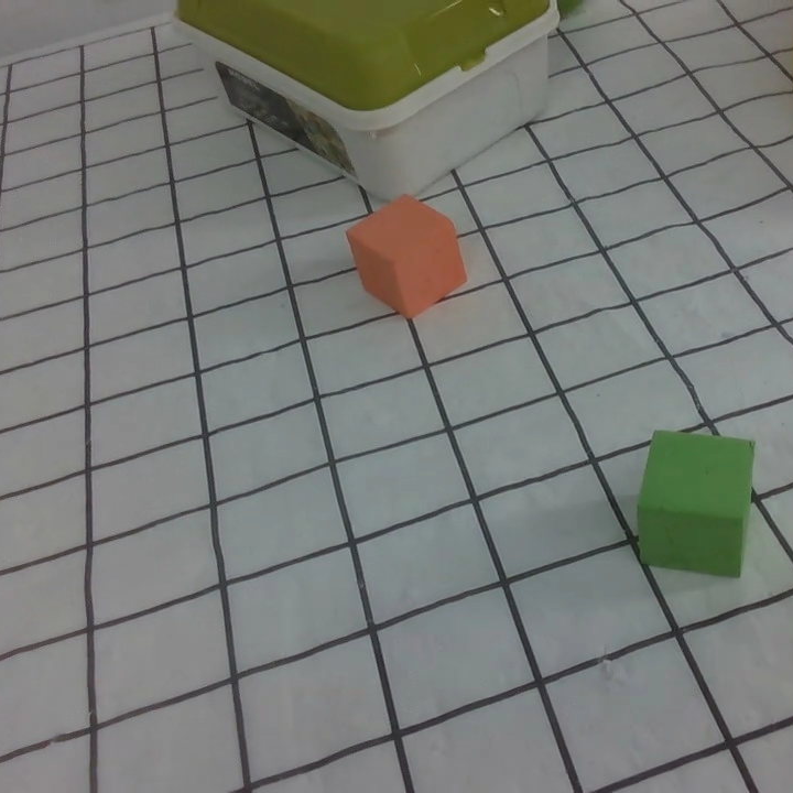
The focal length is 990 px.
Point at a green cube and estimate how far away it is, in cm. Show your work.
Position in the image: (696, 504)
Edges: (684, 571), (705, 434)
Size in the image = √((705 − 684)² + (571 − 434)²) = 139 px
Real size ≈ 4.8 cm
Distance = focal length × real size / size in the image = 990 × 4.8 / 139 = 34.2 cm
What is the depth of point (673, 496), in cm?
32.6
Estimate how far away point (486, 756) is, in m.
0.31
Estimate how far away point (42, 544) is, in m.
0.39
